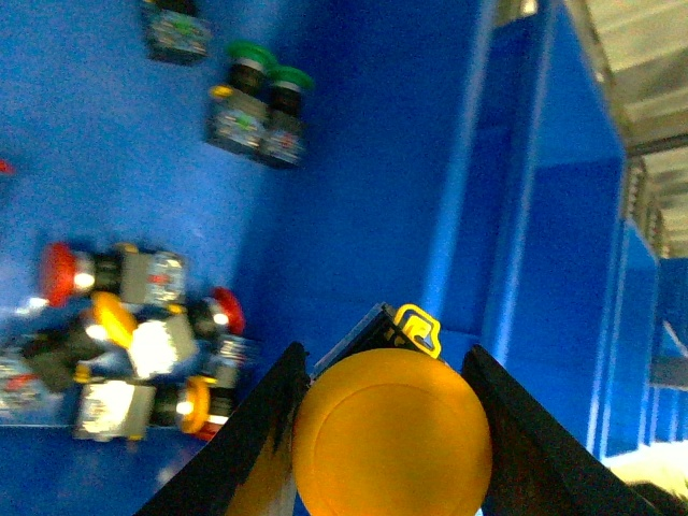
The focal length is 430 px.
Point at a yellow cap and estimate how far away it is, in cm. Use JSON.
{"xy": [112, 317], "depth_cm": 24.8}
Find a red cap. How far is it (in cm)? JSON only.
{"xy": [59, 270], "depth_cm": 23.7}
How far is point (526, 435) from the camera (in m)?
0.070
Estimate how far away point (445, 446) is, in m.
0.074
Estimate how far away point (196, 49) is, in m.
0.296
